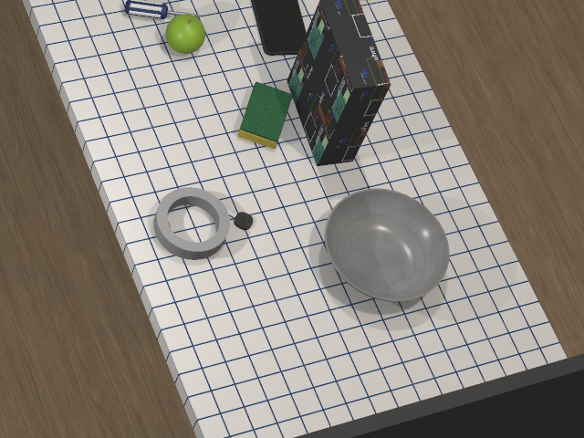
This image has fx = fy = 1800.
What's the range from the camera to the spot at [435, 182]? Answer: 2.72 metres
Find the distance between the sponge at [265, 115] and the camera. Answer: 2.68 metres
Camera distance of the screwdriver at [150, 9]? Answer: 2.73 metres
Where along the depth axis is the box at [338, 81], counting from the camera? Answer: 2.56 metres
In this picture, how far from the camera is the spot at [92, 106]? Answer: 2.64 metres
